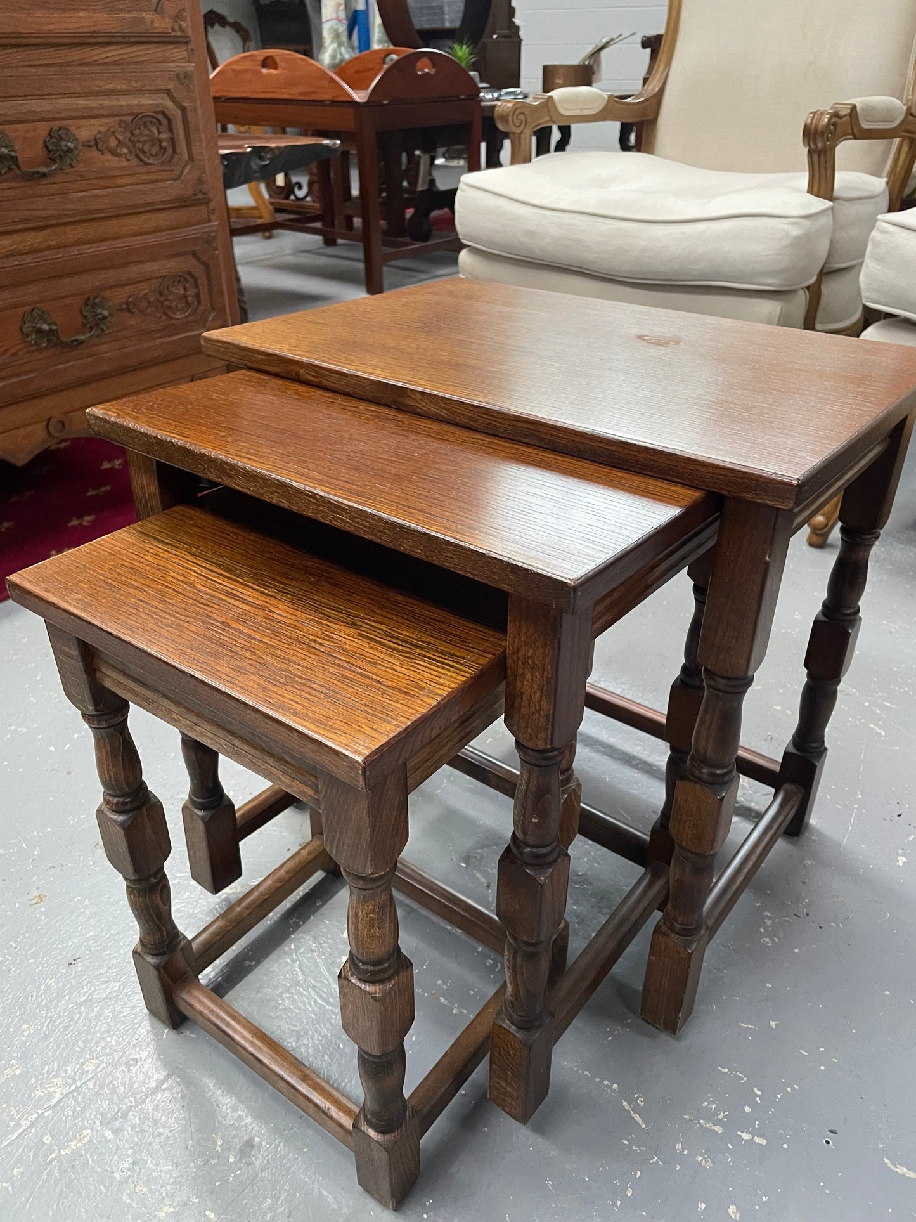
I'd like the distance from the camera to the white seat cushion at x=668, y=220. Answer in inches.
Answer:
about 72.6 inches
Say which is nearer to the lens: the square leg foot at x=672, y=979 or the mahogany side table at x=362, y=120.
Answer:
the square leg foot
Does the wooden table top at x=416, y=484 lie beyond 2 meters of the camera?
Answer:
no
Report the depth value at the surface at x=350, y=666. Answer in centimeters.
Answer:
about 78.7 centimeters
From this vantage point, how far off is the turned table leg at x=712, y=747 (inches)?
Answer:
about 36.6 inches
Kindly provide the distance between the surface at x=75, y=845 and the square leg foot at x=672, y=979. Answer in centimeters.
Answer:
about 58.7 centimeters
